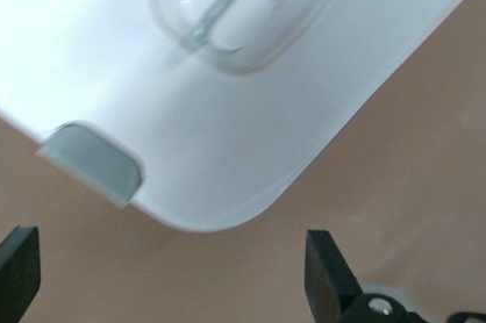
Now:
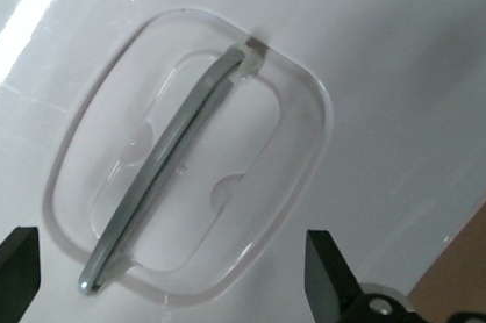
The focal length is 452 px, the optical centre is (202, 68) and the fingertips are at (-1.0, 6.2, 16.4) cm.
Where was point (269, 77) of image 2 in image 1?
out of view
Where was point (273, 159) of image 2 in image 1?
out of view
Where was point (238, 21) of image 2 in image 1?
out of view
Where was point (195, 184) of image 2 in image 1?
out of view
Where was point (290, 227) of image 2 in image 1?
[314, 30]
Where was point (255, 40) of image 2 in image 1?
out of view
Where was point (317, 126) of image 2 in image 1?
out of view
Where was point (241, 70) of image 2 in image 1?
out of view
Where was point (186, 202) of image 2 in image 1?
out of view
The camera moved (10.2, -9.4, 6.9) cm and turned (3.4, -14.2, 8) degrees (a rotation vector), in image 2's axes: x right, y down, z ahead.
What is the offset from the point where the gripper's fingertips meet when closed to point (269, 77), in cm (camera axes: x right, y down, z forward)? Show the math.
In image 1: out of view, so can't triangulate
Estimated depth ~ 18.8 cm
Right of the camera = (x - centre x) * depth / focal length = (269 - 202) * 18.8 / 452 = 2.8 cm
Down from the camera = (y - centre y) * depth / focal length = (77 - 68) * 18.8 / 452 = 0.4 cm
Offset = (right, down, depth) - fingertips = (2.8, 0.4, 18.8) - (-1.0, 6.2, 16.4) = (3.8, -5.8, 2.4) cm
Is that point where the fingertips would close? no
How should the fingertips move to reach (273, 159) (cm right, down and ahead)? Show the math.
In image 1: out of view, so can't triangulate
Estimated depth ~ 19.4 cm
Right of the camera = (x - centre x) * depth / focal length = (273 - 202) * 19.4 / 452 = 3.0 cm
Down from the camera = (y - centre y) * depth / focal length = (159 - 68) * 19.4 / 452 = 3.9 cm
Offset = (right, down, depth) - fingertips = (3.0, 3.9, 19.4) - (-1.0, 6.2, 16.4) = (4.0, -2.3, 3.0) cm
Is that point where the fingertips would close? no
